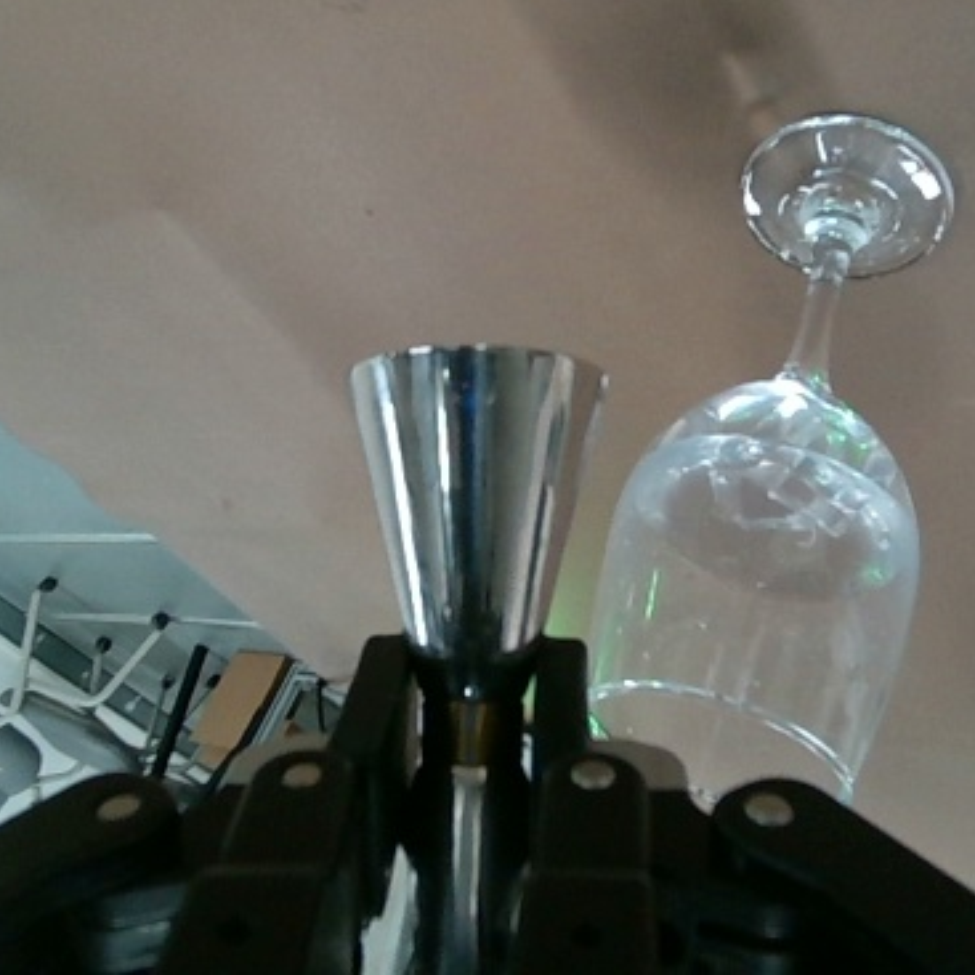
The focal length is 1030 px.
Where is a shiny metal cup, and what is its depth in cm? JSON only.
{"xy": [471, 429], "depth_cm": 14.2}
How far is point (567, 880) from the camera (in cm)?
9.3
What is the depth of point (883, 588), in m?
0.249
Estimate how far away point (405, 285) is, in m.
0.463
